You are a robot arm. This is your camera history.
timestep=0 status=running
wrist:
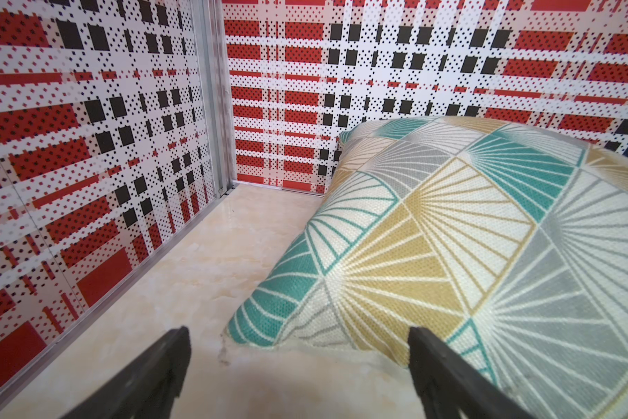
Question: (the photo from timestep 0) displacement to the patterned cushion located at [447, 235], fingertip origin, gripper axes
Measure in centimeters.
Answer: right 9.3 centimeters; up 0.8 centimeters; forward 6.0 centimeters

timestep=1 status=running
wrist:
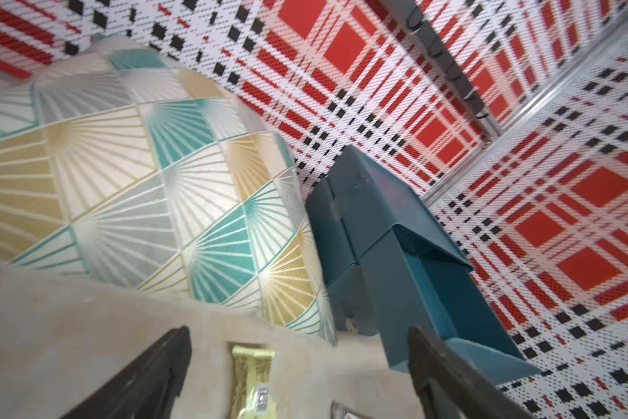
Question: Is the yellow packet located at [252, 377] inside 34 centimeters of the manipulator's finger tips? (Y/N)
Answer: Y

